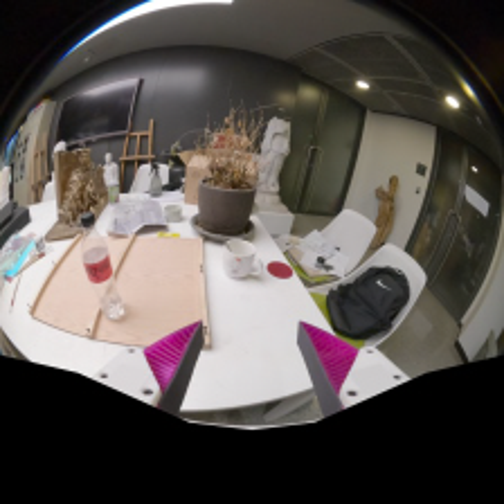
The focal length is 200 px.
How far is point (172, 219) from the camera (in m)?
0.814
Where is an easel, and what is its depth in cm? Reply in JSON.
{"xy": [138, 156], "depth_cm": 200.3}
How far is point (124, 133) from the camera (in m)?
1.767
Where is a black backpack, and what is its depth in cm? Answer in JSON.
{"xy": [365, 307], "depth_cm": 79.6}
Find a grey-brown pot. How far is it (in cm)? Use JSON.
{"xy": [221, 210], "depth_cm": 68.1}
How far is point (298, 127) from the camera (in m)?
2.744
